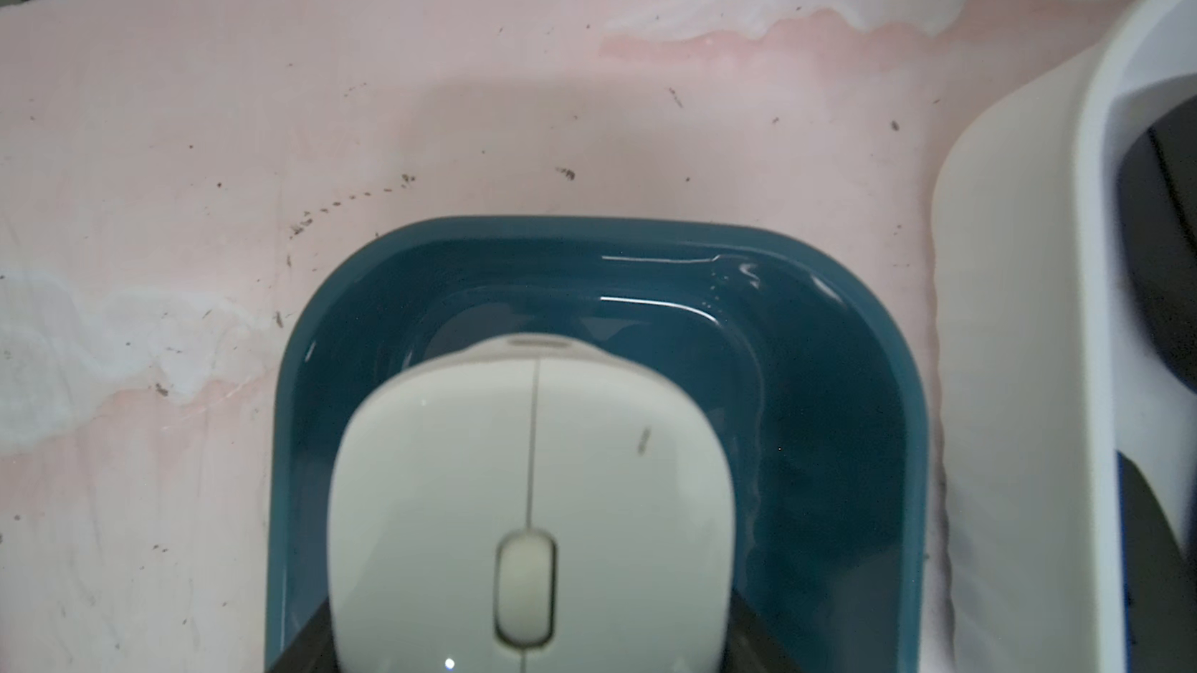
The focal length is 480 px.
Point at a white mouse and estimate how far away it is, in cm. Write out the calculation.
Position in the image: (530, 502)
Endpoints: (327, 547), (732, 547)
Size in pixels = 732 - 327 = 405 px
Physical size ≈ 5.4 cm
Depth = focal length * physical size / size in pixels = 480 * 5.4 / 405 = 6.4 cm
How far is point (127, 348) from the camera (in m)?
0.20
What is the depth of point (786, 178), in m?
0.18
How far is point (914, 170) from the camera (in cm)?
17.8
